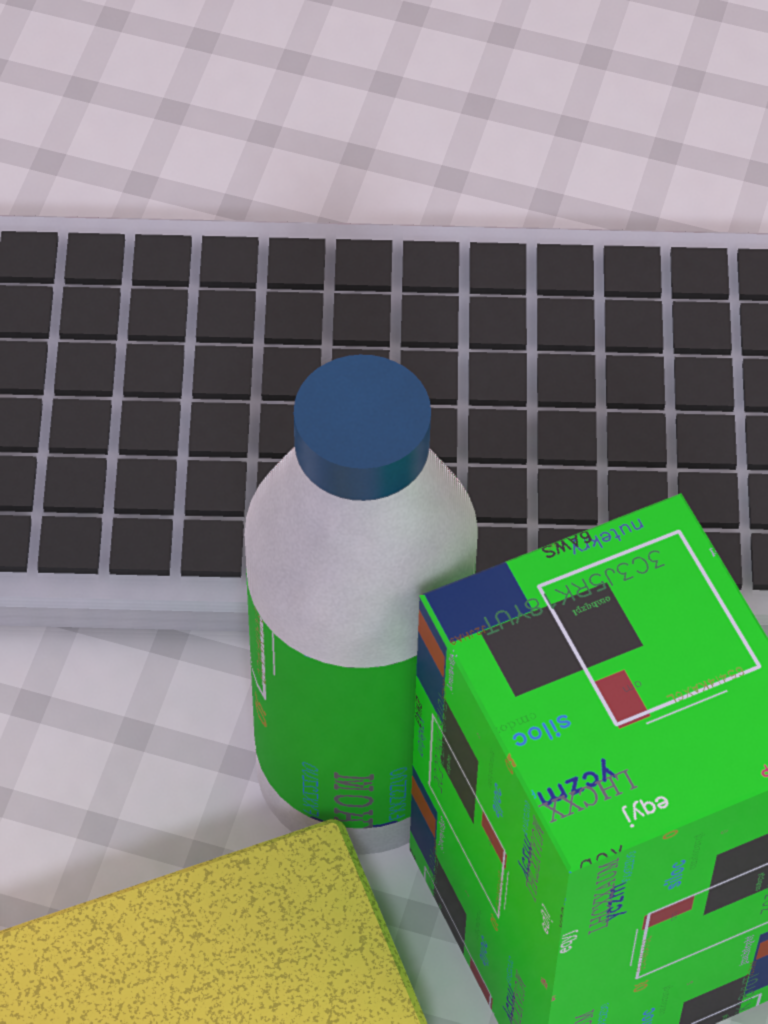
Checking: how far is the bottle at pixel (348, 597) from my camera right now (centimeters)? 72 centimetres
What's the distance from my viewpoint to the surface at (49, 361) (centimeters)? 88 centimetres
Report the point-to-point distance between the bottle at pixel (348, 597) and the surface at (49, 361). (in centimeters) 20 centimetres
farther from camera: the surface at (642, 216) or the surface at (689, 578)? the surface at (642, 216)
So how far away from us is the surface at (529, 544) in this picture (centimeters)? 85 centimetres
In this picture, how far from the camera is the surface at (758, 456) (centimeters)? 87 centimetres
